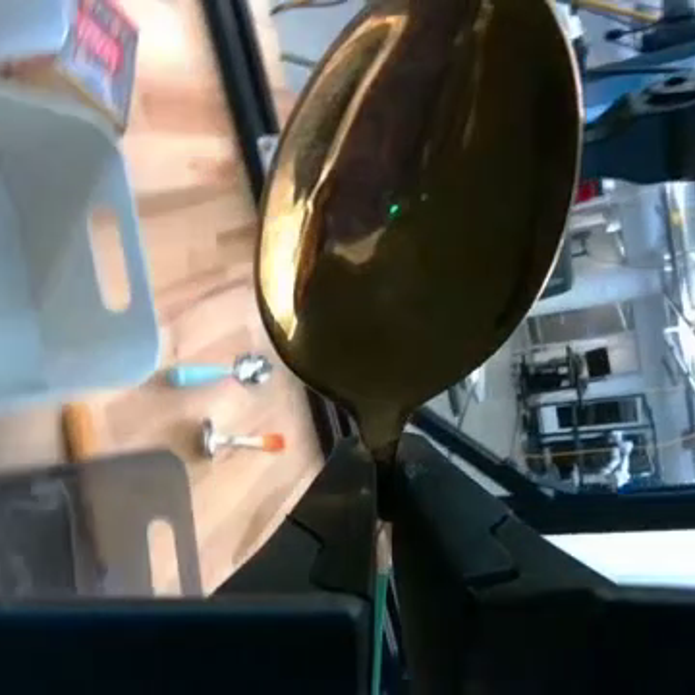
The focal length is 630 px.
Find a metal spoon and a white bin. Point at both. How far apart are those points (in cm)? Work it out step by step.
Metal spoon: at (421, 182), depth ≈ 9.5 cm
White bin: at (49, 348), depth ≈ 36.2 cm
Offset across the image ≈ 17.2 cm
Depth offset = 36.2 - 9.5 = 26.7 cm
Total distance = sqrt(offset across the image^2 + depth offset^2) = sqrt(17.2^2 + 26.7^2) = 31.8 cm
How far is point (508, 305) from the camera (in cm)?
9.7
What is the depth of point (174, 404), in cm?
47.5
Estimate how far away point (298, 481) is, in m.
0.65
